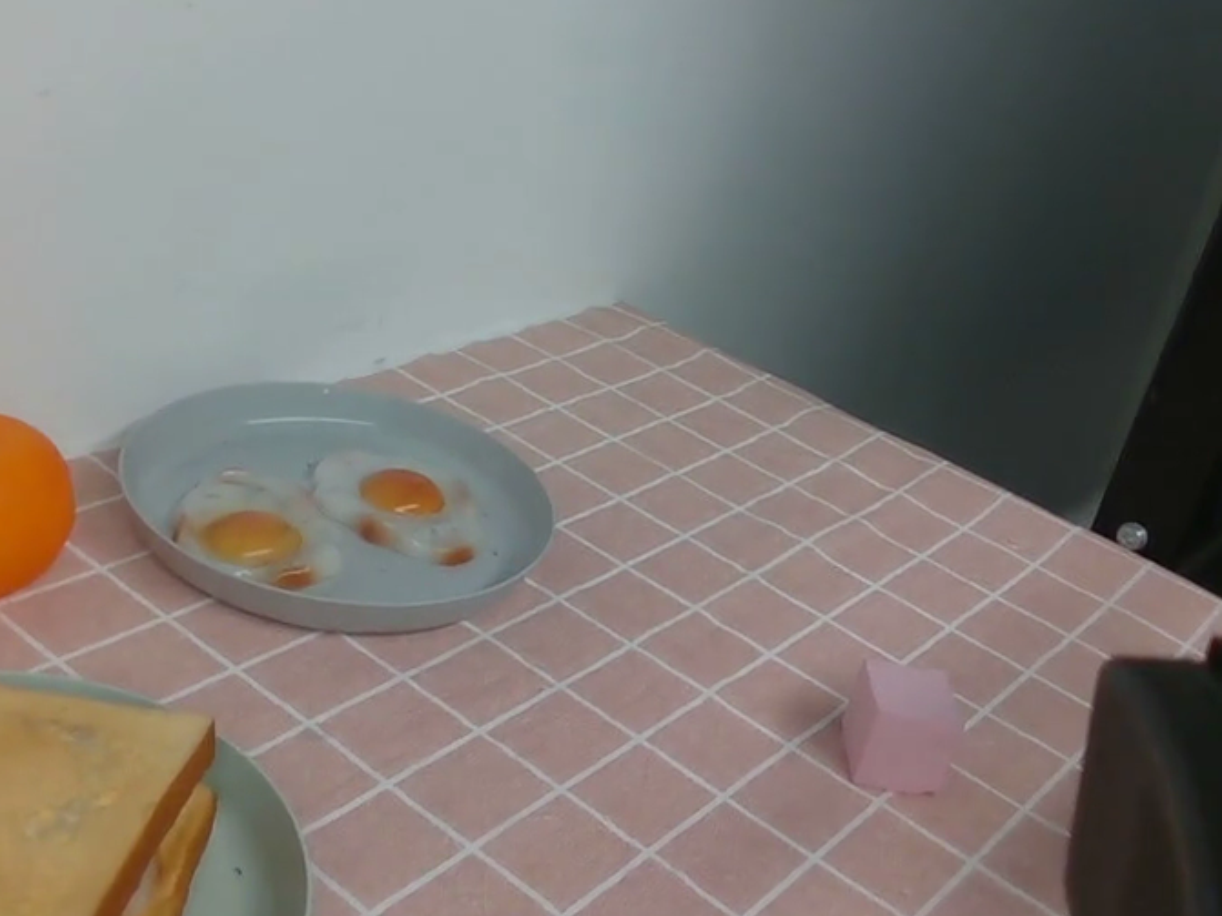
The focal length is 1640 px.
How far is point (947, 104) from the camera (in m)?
1.269
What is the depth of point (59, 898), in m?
0.435
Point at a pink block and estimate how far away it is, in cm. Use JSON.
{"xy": [904, 720], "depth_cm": 65.1}
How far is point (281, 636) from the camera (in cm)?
67.0
